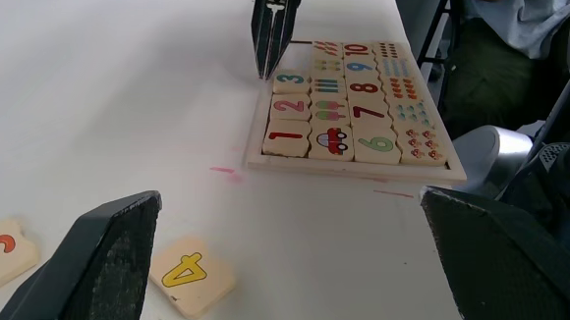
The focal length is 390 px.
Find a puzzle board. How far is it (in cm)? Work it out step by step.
Position in the image: (346, 108)
Endpoints: (258, 100), (438, 115)
Size in pixels = √((438 - 258)² + (115 - 100)²) = 181 px
True size ≈ 12.8 cm
Depth = focal length · true size / size in pixels = 390 · 12.8 / 181 = 27.6 cm
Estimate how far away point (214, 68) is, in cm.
33.9
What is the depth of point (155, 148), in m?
0.25
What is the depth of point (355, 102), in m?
0.28
